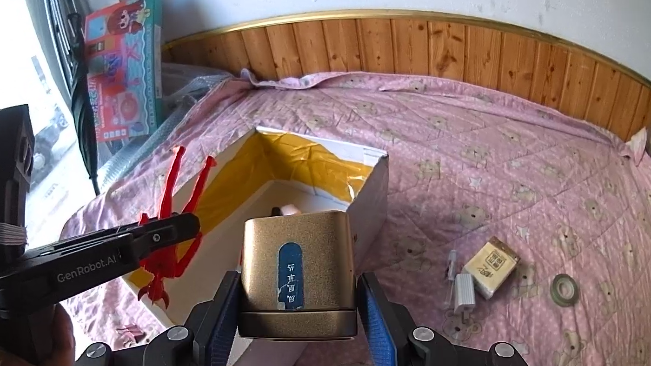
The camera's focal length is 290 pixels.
<question>Do you know how wide the gold metal tin @ <296, 262> is? A rough figure will do.</question>
<answer>44mm.</answer>
<question>How far from the camera would you say the gold metal tin @ <296, 262> is? A rough figure will do.</question>
<answer>110mm.</answer>
<question>From the gold metal tin @ <296, 262>, how far is the pink quilt @ <510, 156>? A rough figure will do.</question>
<answer>560mm.</answer>
